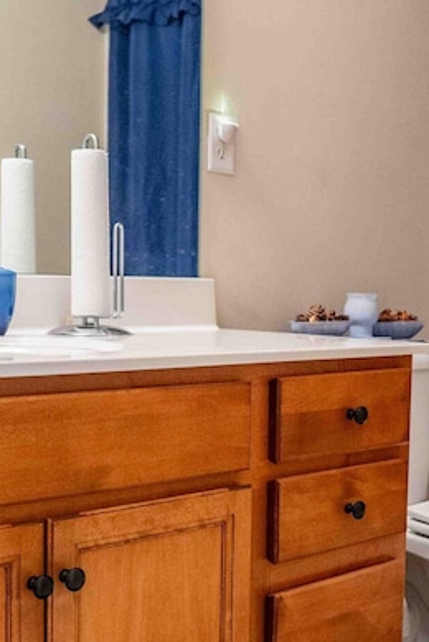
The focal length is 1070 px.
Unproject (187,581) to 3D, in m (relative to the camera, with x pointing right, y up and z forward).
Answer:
(-0.04, -0.37, 1.49)

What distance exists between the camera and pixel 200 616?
152 centimetres

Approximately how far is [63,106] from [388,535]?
95 cm

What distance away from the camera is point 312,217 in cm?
239

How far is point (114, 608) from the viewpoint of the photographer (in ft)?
4.61

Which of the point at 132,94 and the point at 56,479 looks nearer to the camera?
the point at 56,479

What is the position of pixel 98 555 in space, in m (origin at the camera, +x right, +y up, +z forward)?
(-0.15, -0.31, 1.38)

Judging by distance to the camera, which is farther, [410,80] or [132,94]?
[410,80]

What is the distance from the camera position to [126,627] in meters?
1.42

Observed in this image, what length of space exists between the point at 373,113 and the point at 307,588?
1260mm

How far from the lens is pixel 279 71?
2307 millimetres

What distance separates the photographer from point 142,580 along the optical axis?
4.71 ft

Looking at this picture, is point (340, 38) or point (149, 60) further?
point (340, 38)

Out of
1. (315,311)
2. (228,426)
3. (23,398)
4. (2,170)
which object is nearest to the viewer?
(23,398)

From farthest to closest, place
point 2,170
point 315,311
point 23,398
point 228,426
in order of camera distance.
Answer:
point 315,311 > point 2,170 > point 228,426 > point 23,398

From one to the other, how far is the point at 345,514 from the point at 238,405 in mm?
329

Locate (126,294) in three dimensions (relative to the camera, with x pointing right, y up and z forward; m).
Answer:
(-0.17, 0.05, 2.05)

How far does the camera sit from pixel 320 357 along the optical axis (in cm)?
168

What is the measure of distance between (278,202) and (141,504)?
3.42 feet

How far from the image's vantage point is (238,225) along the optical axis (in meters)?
2.24

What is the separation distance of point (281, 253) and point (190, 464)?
0.92 m

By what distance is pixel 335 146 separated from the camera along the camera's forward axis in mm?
2428

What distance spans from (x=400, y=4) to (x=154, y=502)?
5.24 feet
